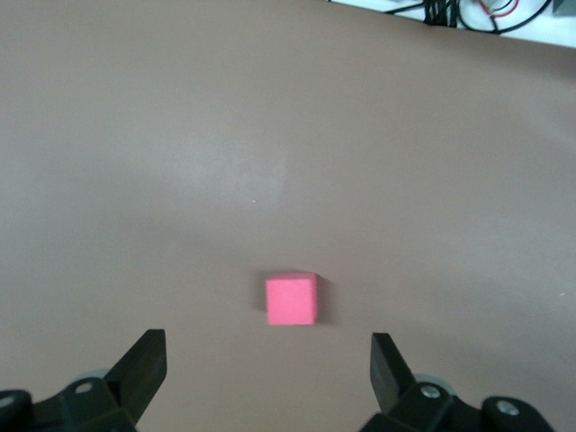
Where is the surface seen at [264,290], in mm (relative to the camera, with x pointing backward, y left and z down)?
(-522, 40, 105)

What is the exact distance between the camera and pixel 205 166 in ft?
1.779

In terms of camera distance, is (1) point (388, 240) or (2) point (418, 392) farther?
(1) point (388, 240)

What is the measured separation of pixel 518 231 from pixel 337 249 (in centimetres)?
24.1

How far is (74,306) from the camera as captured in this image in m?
0.580

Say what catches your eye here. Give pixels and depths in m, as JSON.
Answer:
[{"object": "red cube", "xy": [292, 300], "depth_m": 0.452}]

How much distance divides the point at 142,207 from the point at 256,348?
0.941 feet

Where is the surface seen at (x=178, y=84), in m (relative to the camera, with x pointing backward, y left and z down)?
(-0.553, 0.179, -0.216)

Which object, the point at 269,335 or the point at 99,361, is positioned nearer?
the point at 269,335

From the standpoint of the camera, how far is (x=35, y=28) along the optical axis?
23.75 inches

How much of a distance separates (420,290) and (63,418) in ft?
1.504

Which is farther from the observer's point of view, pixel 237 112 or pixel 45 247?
pixel 45 247

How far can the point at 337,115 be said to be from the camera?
0.507m

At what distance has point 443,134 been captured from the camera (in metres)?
0.480

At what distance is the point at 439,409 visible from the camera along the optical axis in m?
0.096

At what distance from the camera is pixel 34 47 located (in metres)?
0.603

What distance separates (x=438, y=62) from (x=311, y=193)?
25.4cm

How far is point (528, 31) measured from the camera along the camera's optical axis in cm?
46.5
